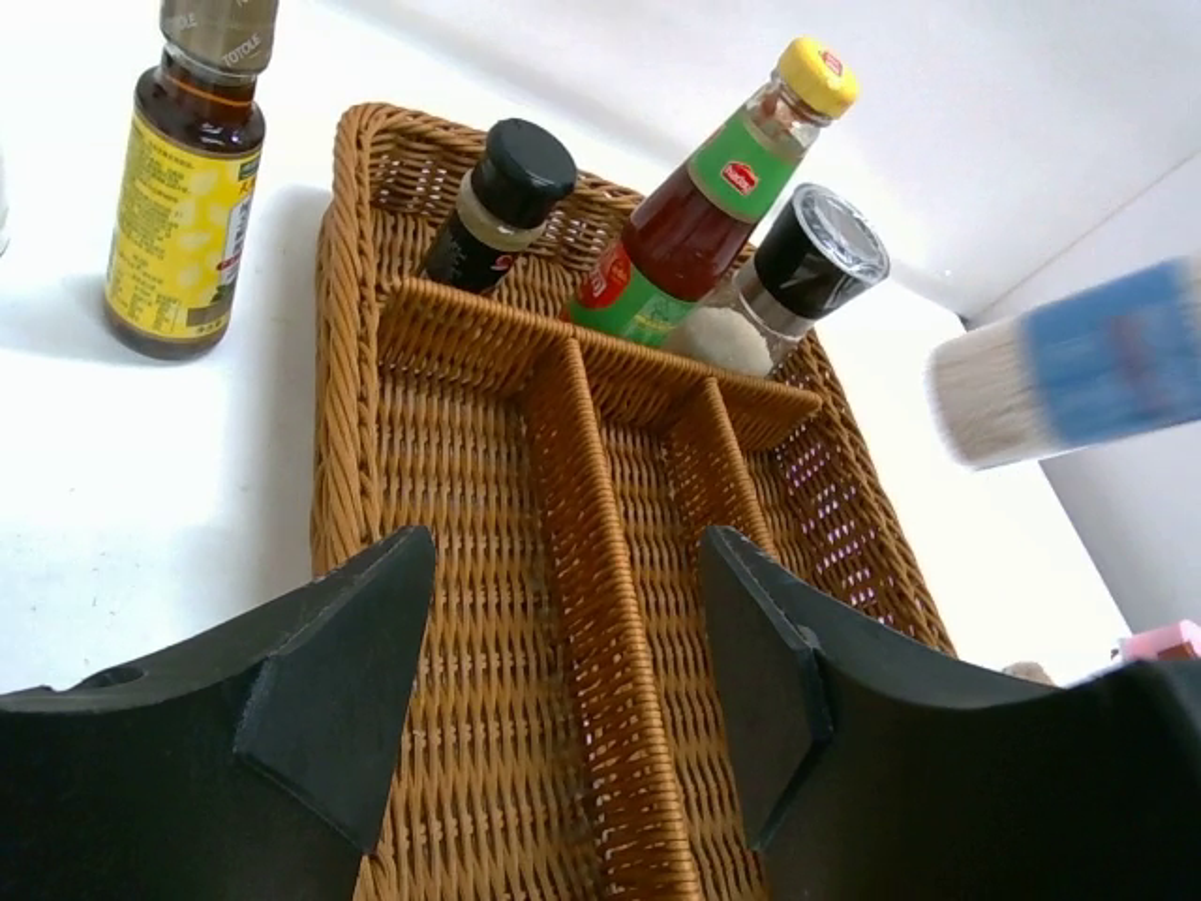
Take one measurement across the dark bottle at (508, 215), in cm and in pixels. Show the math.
True span ≈ 3.8 cm
Edge pixels: (459, 189), (540, 233)
Span in the image = √((540 − 459)² + (233 − 189)²) = 92 px
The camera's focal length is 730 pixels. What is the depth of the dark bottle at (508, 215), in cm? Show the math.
Distance from the camera = focal length × true span ÷ span in the image = 730 × 3.8 ÷ 92 = 30.2 cm
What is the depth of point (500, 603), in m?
0.299
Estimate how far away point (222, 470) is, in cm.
27.6
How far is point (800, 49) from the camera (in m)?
0.274
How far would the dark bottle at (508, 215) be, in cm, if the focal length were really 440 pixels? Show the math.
Distance from the camera = focal length × true span ÷ span in the image = 440 × 3.8 ÷ 92 = 18.2 cm
